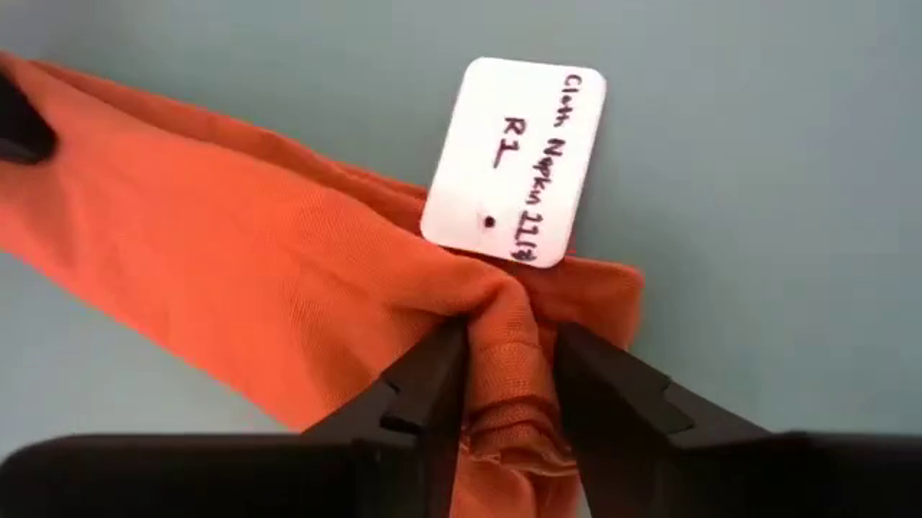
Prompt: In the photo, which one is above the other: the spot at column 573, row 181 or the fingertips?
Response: the spot at column 573, row 181

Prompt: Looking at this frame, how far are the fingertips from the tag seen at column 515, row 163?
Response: 47 mm

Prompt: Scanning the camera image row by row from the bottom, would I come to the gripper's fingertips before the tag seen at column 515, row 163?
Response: yes

